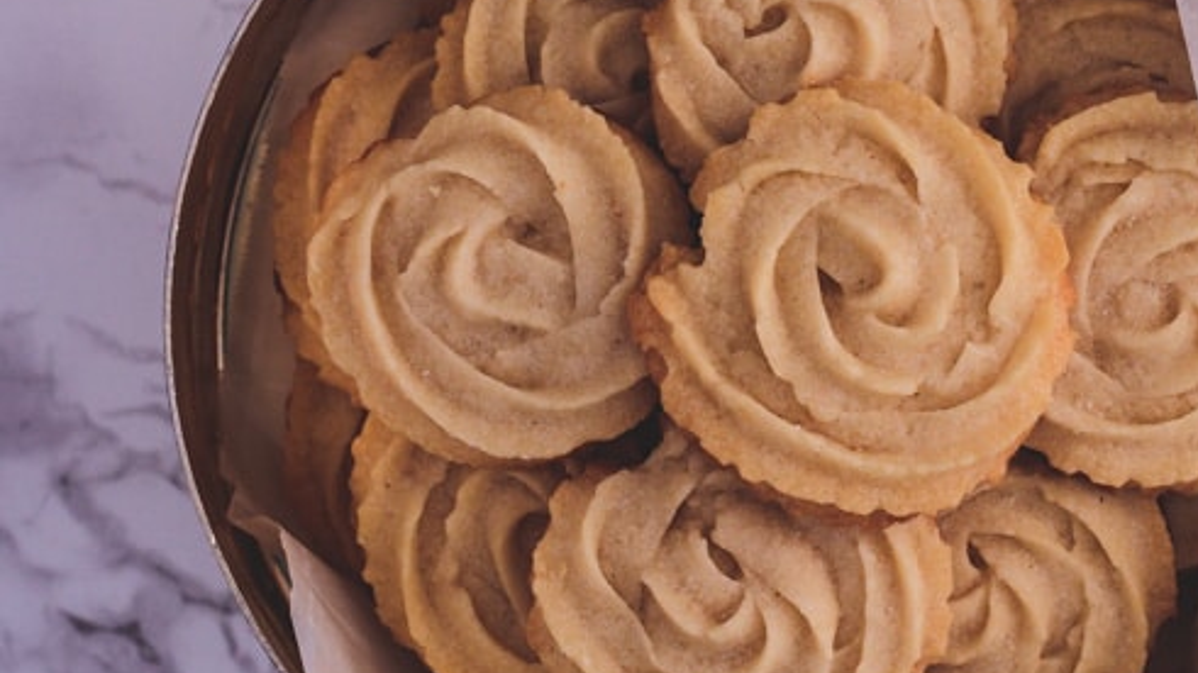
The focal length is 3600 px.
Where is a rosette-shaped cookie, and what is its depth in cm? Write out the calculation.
Location: (862, 303)
Edges: (813, 503), (916, 93)
Apparent span = sqrt((916 - 813)^2 + (503 - 93)^2) = 423 px
True span: about 6.4 cm
Distance = focal length * true span / apparent span = 3600 * 6.4 / 423 = 54.5 cm
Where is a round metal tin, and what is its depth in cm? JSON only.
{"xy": [225, 249], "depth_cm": 58.5}
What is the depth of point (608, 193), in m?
0.559
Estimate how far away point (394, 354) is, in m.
0.554
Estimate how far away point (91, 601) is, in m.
0.629
